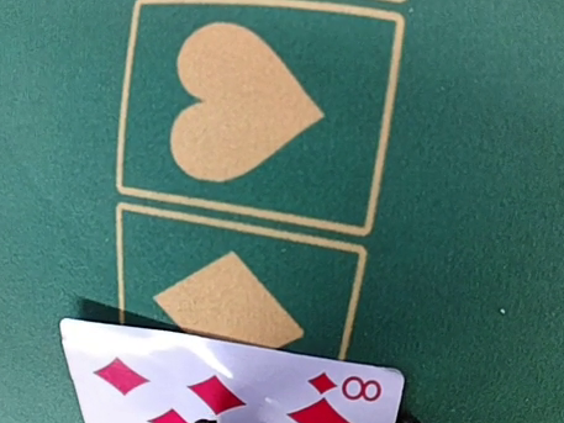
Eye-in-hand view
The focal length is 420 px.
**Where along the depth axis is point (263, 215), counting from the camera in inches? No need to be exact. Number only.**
3

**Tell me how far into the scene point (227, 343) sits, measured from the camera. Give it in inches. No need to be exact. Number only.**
4

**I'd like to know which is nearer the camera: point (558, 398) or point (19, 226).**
point (558, 398)

